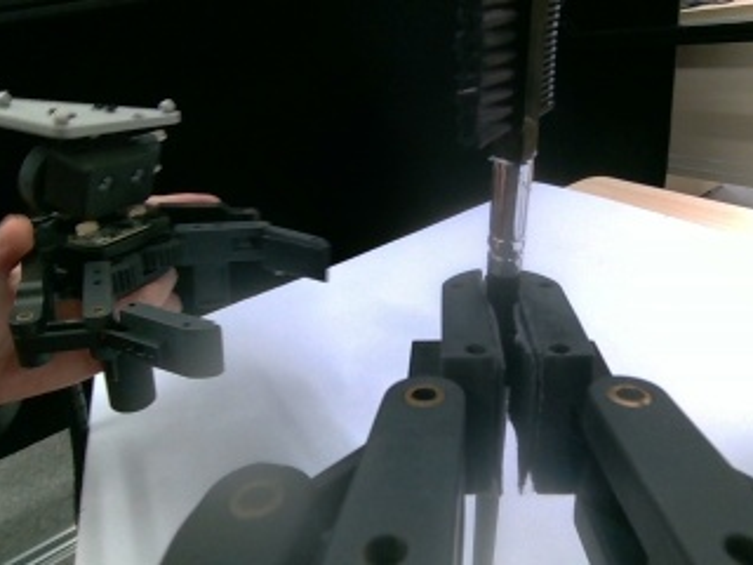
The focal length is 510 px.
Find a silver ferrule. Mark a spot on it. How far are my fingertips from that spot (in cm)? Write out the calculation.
Where the fingertips would meet: at (493, 320), depth ≈ 11.2 cm
Silver ferrule: at (511, 173), depth ≈ 8.5 cm
Forward = object depth − fingertip depth = 8.5 − 11.2 = -2.7 cm
Right of the fingertips ≈ 0.1 cm
Down from the fingertips ≈ -2.6 cm
Total distance = √(forward² + right² + down²) = √((-2.7)² + 0.1² + (-2.6)²) = 3.7 cm
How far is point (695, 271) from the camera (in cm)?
38.7
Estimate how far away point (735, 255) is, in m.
0.396
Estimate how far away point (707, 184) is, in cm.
157.3
